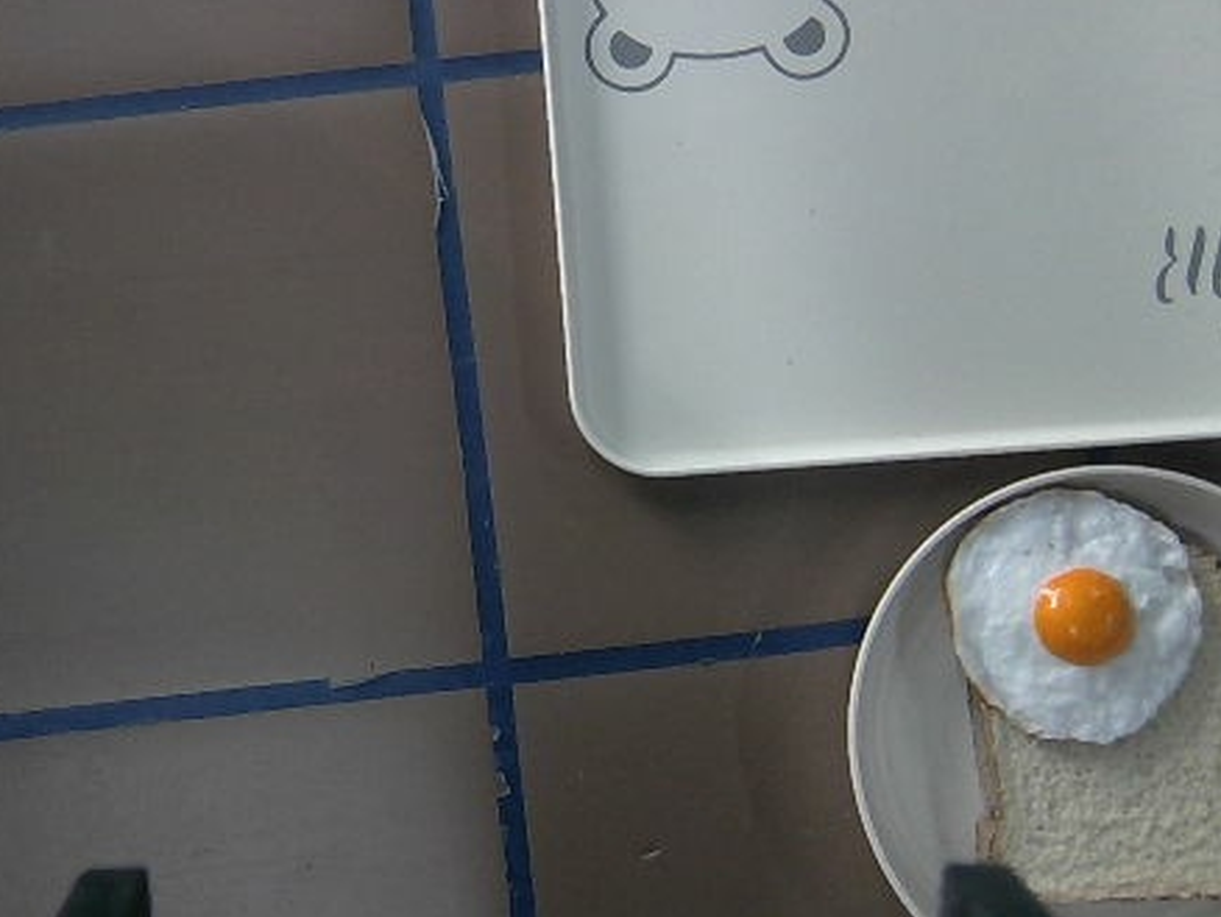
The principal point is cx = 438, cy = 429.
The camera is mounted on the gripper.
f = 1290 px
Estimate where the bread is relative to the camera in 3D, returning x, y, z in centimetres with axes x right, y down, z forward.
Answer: 26.5, 13.9, 46.8
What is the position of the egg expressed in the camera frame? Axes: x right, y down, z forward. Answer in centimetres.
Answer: 22.7, 6.1, 46.0
